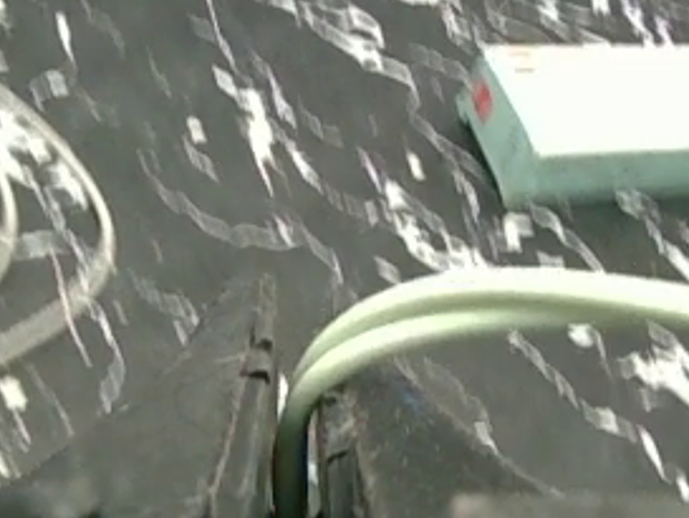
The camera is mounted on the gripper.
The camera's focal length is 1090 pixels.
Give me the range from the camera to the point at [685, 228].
Close to 46.9 centimeters.
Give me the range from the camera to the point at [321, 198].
Close to 42.6 centimeters.
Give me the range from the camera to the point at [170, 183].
Close to 41.0 centimeters.
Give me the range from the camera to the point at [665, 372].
Close to 41.6 centimeters.
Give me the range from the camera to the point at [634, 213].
Close to 46.7 centimeters.
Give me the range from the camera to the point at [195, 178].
Close to 41.5 centimeters.
